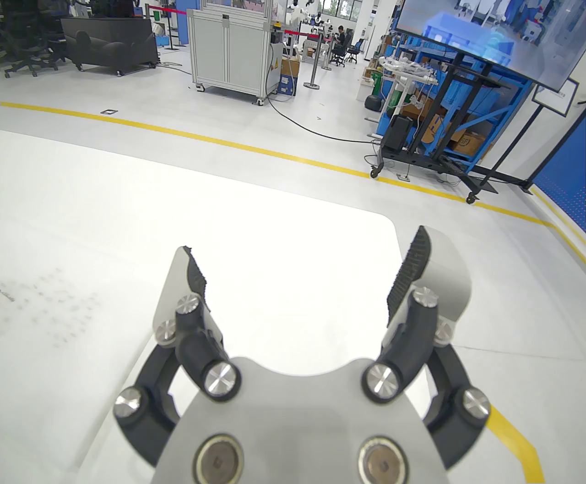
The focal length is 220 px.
- Can you tell how far the point at 442,151 is from the camera? [m]
- Maybe 2.39 meters.
- the point at 430,285 vs the point at 88,33, which is further away
- The point at 88,33 is the farther one.
- What's the depth of the point at 262,23 in this frame? [m]
- Close to 2.36 meters.
- Please report the distance between the lens and the point at 249,84. [m]
- I'd estimate 2.80 meters.
